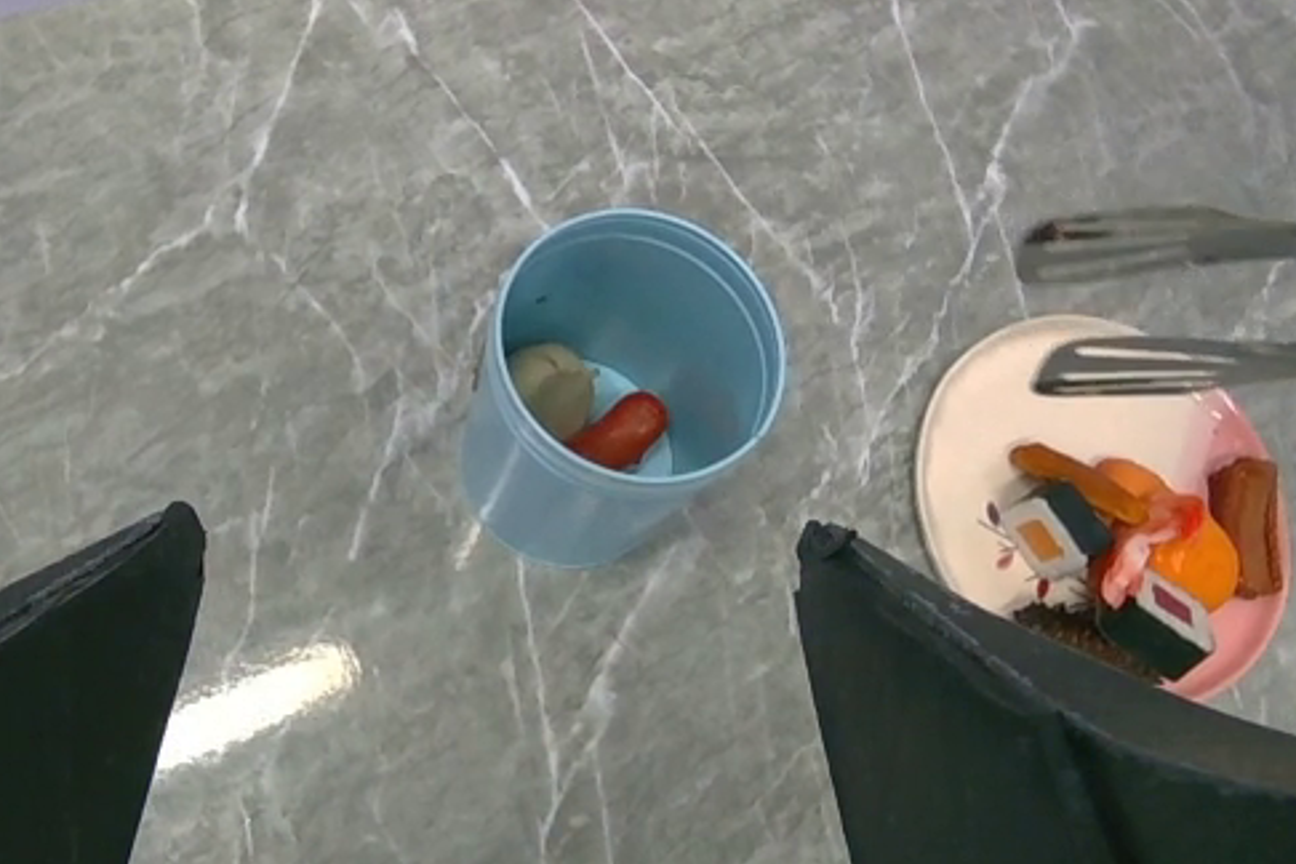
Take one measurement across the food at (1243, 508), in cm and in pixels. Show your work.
True size ≈ 7.0 cm
Edge pixels: (1241, 459), (1248, 595)
Size in the image = √((1248 − 1241)² + (595 − 459)²) = 136 px
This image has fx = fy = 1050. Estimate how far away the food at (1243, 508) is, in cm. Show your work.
Depth = focal length × true size / size in the image = 1050 × 7.0 / 136 = 54.0 cm
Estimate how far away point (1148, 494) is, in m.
0.512
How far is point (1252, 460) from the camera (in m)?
0.548
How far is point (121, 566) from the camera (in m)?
0.122
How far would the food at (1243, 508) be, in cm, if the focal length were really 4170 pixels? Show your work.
Depth = focal length × true size / size in the image = 4170 × 7.0 / 136 = 214.6 cm
